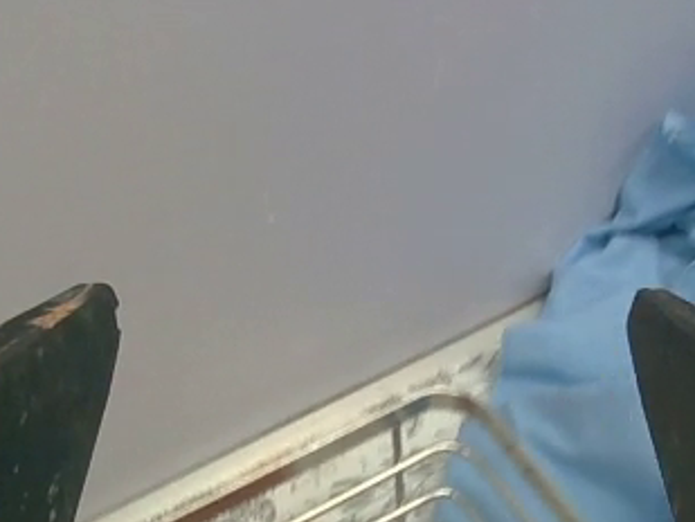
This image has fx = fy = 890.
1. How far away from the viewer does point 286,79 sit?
13.7 in.
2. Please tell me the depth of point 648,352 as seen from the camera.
5.6 in.
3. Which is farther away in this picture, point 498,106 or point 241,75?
Point 498,106.
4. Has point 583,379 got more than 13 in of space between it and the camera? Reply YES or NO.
YES.
